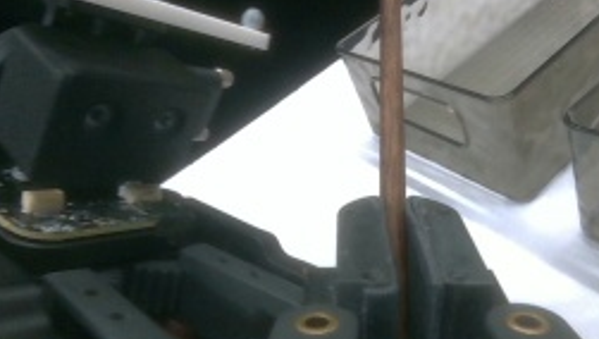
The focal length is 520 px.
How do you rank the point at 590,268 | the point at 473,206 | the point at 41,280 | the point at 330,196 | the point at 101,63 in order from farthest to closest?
the point at 330,196 > the point at 473,206 > the point at 590,268 > the point at 101,63 > the point at 41,280

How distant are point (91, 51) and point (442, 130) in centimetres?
21.9

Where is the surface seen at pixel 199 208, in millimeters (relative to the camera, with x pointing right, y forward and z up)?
(-30, 160, -12)

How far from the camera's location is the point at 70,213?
0.13 m

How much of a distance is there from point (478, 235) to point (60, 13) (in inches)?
9.17

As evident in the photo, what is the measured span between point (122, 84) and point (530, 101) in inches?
7.82

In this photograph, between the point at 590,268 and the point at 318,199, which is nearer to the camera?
the point at 590,268

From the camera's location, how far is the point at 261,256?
0.14 metres

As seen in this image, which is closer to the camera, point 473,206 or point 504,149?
point 504,149

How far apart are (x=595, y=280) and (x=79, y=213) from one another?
0.23 metres

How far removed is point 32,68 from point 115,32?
2.7 centimetres

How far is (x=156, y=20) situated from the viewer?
143 millimetres

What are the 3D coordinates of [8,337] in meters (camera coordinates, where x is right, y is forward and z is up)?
(-0.055, 0.101, -0.032)

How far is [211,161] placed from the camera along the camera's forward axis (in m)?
0.48

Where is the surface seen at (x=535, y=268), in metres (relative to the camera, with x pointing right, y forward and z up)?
(0.121, 0.253, -0.051)

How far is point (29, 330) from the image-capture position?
0.342 feet

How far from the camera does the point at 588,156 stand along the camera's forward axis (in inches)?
8.45

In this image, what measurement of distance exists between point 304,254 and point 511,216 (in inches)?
5.17

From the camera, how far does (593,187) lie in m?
0.23

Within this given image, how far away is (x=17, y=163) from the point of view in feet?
0.43

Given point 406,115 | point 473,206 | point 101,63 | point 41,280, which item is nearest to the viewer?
point 41,280

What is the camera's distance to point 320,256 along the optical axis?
32.8 centimetres
